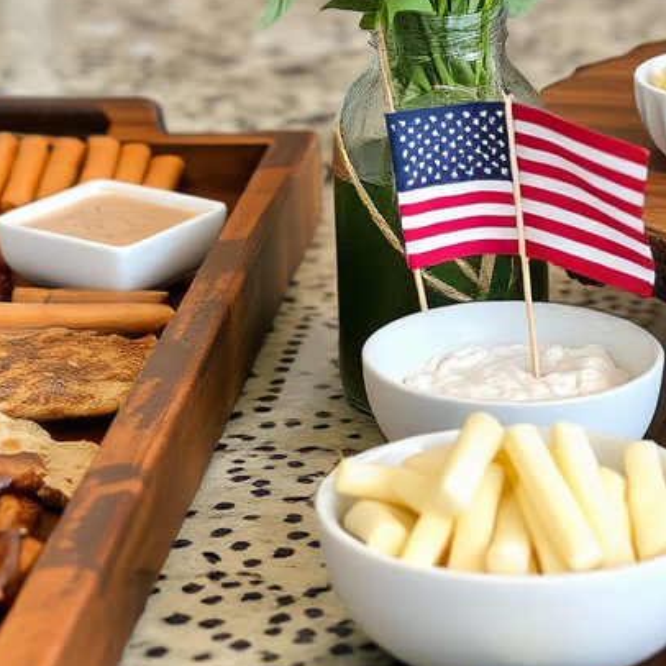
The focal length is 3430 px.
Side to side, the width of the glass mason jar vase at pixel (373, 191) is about 10 cm.
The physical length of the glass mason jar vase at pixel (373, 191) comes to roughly 16 cm.
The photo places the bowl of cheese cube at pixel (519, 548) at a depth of 118 cm.
